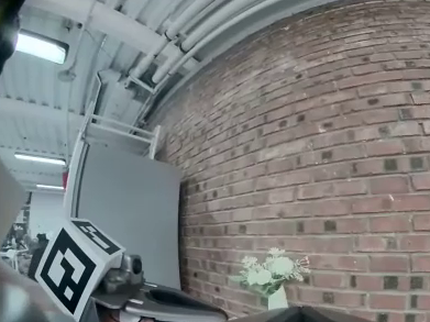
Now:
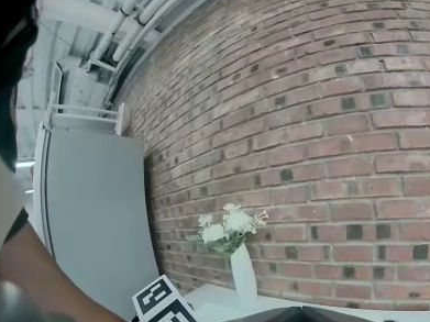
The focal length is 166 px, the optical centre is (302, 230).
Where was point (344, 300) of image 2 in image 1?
out of view
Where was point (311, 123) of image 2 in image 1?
[356, 180]
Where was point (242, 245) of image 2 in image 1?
[281, 287]
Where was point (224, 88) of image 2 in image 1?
[270, 133]
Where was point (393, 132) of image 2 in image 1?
[429, 194]
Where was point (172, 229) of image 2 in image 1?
[202, 258]
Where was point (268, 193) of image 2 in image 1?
[311, 241]
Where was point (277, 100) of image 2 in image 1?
[324, 154]
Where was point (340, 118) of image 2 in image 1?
[383, 178]
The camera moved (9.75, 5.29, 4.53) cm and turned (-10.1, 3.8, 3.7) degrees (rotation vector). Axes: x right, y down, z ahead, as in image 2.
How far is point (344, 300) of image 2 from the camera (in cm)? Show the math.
In image 1: out of view, so can't triangulate
Estimated depth ~ 48.6 cm
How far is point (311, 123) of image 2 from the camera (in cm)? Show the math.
In image 1: (356, 180)
Lens distortion: too large to triangulate
Estimated depth ~ 42.3 cm
